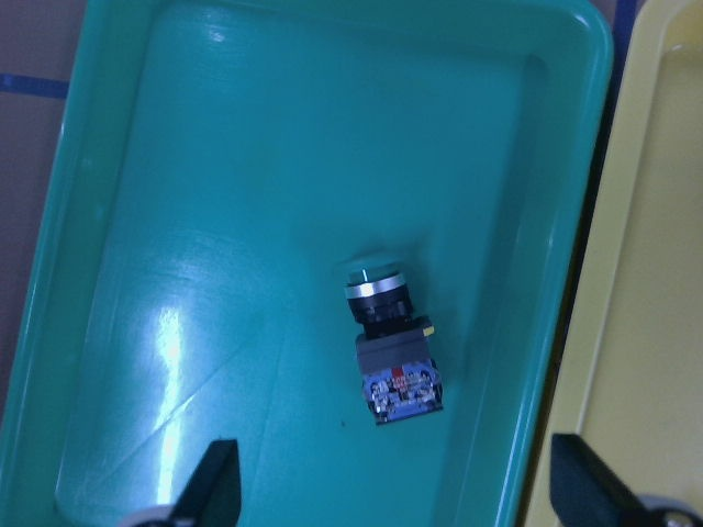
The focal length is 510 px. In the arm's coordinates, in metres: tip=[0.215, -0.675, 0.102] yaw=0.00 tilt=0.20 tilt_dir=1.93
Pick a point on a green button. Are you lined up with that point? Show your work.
Green button: pixel (389, 340)
Spot straight below the gripper: (392, 403)
Gap right in the picture ~ -0.001 m
Gap up in the picture ~ 0.028 m
Picture right, in the arm's axes = (cos(yaw), sin(yaw)) = (cos(0.00), sin(0.00)) = (1.000, 0.000)
Picture up, in the arm's axes = (-sin(yaw), cos(yaw)) = (0.000, 1.000)
Move = gap right * picture right + gap up * picture up = -0.001 * (1.000, 0.000) + 0.028 * (0.000, 1.000) = (-0.001, 0.028) m
Target = tip + move = (0.215, -0.675) + (-0.001, 0.028) = (0.214, -0.647) m
Distance to move = sqrt((-0.001)**2 + 0.028**2) = 0.028 m
Lined up (within 0.02 m)? 0.028 >= 0.02, so no
